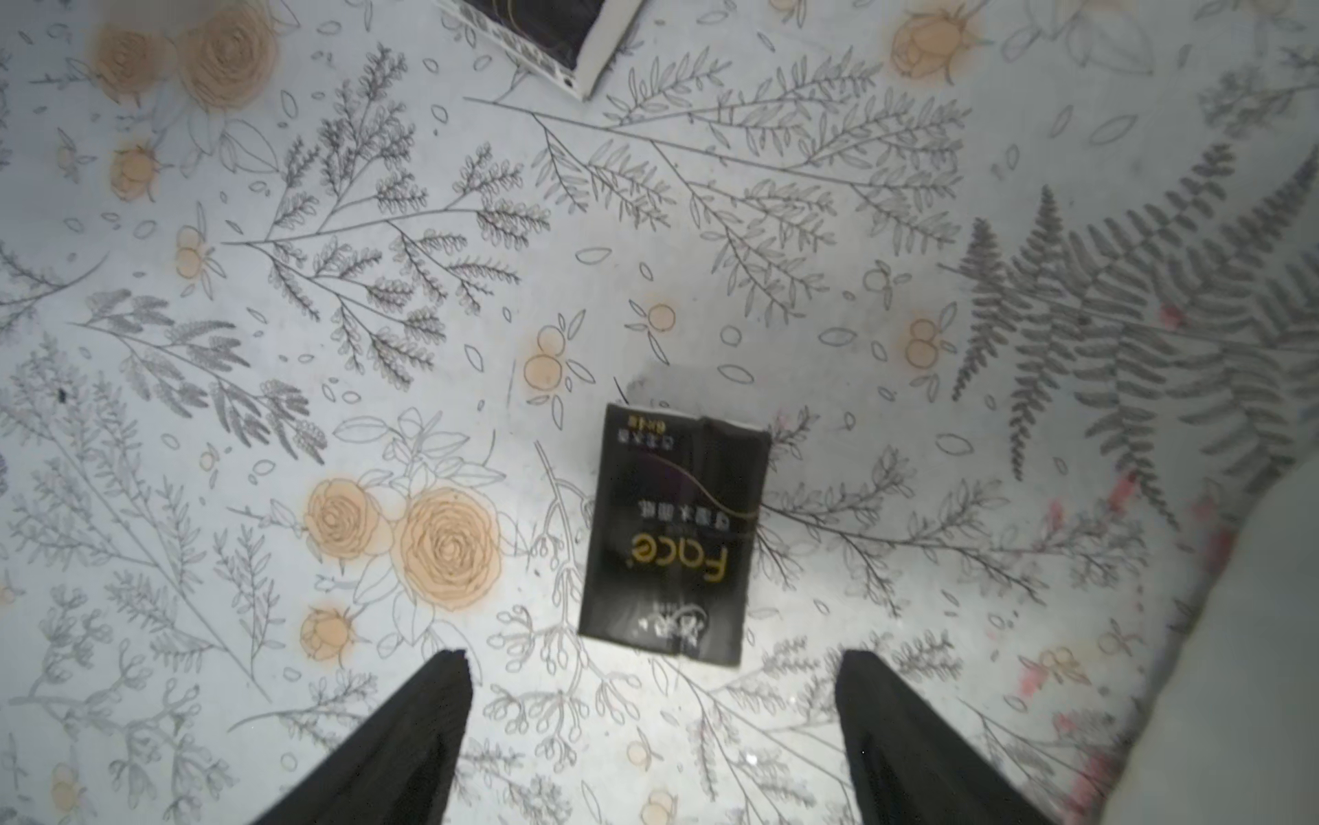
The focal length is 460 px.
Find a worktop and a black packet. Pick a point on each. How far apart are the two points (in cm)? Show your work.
Worktop: at (214, 372), depth ≈ 16.6 cm
Black packet: at (674, 535), depth ≈ 12.5 cm
Offset in the image plane ≈ 17.0 cm
Depth offset = 16.6 - 12.5 = 4.1 cm
Straight-line distance = sqrt(offset in the image plane^2 + depth offset^2) = sqrt(17.0^2 + 4.1^2) = 17.5 cm
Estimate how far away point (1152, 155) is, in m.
0.13
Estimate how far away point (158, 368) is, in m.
0.17
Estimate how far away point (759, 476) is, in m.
0.12
